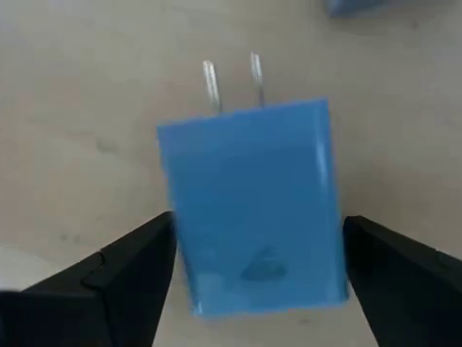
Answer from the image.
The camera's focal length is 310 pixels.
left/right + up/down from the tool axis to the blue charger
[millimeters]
5 millimeters to the left, then 15 millimeters up
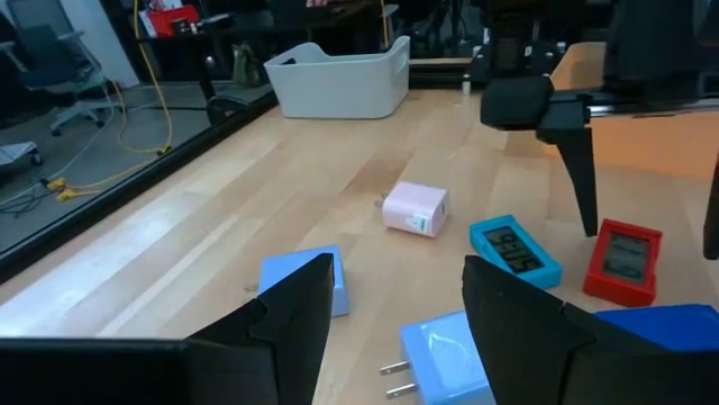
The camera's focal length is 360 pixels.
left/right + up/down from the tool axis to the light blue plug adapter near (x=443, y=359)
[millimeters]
29 millimeters to the right, then 77 millimeters down
